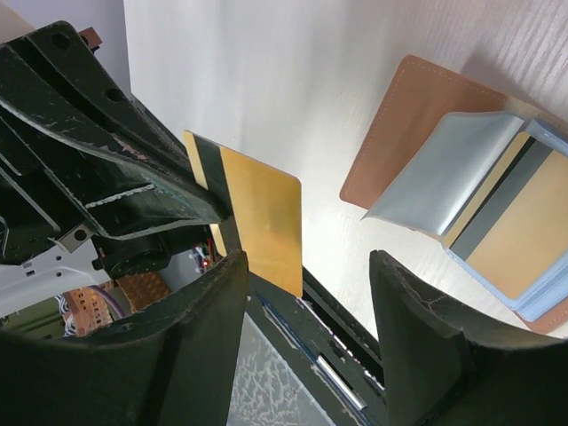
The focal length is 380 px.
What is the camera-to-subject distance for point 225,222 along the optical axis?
18.0 cm

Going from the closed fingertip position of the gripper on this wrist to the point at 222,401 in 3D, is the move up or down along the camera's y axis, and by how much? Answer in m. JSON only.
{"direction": "down", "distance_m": 0.035}

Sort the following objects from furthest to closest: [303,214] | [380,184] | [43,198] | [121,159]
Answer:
1. [303,214]
2. [380,184]
3. [43,198]
4. [121,159]

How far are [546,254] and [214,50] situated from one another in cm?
37.4

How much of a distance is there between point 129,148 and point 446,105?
0.527 ft

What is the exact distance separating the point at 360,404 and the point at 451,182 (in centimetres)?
27.1

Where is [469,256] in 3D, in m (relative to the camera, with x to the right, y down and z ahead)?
(0.116, 0.027, 0.232)

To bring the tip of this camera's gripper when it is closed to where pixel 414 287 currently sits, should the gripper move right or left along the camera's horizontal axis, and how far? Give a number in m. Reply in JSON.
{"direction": "right", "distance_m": 0.025}

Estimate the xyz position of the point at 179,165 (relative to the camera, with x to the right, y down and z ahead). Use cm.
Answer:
(-4.6, -2.1, 17.5)

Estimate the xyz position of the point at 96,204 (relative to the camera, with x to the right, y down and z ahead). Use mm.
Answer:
(-94, -4, 201)

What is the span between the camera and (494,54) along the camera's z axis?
199mm

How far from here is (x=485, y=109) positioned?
19.6 cm

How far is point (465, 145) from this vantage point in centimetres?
20.6

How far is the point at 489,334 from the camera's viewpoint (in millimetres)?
66

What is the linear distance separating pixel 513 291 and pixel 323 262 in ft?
0.612

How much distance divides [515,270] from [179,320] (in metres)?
0.203

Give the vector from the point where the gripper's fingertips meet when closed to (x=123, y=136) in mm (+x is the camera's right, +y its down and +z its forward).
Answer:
(-82, -53, 32)

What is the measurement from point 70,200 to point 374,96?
20.2cm

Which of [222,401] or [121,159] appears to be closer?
[222,401]

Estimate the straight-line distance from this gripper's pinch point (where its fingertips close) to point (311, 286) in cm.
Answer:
26.1

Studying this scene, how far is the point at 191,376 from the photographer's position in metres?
0.081

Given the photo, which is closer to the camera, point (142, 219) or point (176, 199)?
point (176, 199)

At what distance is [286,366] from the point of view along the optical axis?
490mm

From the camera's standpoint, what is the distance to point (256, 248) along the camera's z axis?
17.9 cm

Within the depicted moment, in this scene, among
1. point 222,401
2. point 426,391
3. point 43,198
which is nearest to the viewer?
point 426,391

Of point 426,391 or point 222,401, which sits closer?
point 426,391

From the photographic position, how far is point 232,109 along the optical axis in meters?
0.428
